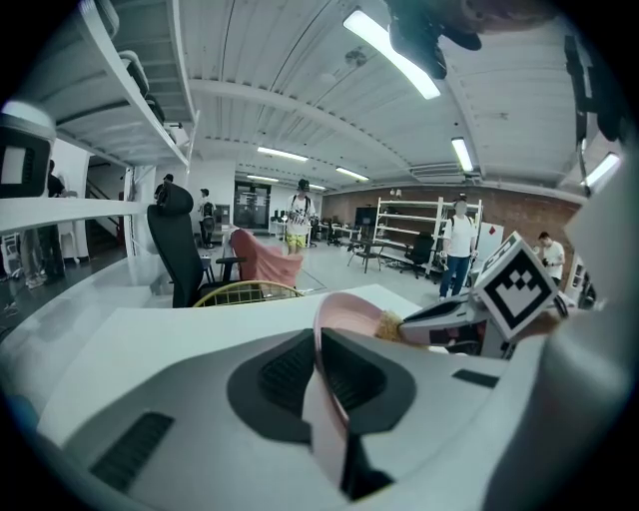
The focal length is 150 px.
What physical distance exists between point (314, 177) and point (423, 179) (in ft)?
12.534

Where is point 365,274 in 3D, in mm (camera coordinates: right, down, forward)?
(1002, 387, 3060)

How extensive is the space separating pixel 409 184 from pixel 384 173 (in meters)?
0.904

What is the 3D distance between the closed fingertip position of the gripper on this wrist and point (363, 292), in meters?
0.393

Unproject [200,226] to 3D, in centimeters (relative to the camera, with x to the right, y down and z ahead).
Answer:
(-345.4, -89.6, 375.1)

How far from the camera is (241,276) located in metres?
1.509

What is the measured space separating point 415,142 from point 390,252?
3235mm

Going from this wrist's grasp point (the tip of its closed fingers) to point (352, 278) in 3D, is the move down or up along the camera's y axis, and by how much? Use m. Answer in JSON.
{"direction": "down", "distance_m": 0.371}

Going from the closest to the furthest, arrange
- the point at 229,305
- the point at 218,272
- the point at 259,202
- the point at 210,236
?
the point at 229,305 < the point at 218,272 < the point at 210,236 < the point at 259,202

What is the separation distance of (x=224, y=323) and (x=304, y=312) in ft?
0.578

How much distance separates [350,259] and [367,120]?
314.2 centimetres

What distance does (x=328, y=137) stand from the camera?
2771 mm

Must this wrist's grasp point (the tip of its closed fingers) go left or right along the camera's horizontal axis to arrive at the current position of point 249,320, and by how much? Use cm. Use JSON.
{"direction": "left", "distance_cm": 15.3}

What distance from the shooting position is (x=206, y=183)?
3.598m

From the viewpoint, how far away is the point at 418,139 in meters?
2.201

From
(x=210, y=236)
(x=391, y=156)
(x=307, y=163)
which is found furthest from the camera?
(x=307, y=163)

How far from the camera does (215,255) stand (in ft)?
10.138

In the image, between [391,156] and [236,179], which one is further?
[236,179]

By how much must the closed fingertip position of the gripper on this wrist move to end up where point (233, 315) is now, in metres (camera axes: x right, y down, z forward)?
(-0.192, 0.076, 0.183)

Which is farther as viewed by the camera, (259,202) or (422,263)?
(259,202)

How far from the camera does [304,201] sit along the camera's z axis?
2260 mm

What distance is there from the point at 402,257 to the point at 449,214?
1876mm

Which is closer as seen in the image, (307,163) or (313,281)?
(313,281)

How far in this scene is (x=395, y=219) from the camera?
15.117 feet

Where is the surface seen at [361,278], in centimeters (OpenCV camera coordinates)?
(84.1, 43.1, 280.8)

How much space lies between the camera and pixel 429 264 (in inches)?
134.79

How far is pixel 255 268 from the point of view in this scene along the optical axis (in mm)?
1309
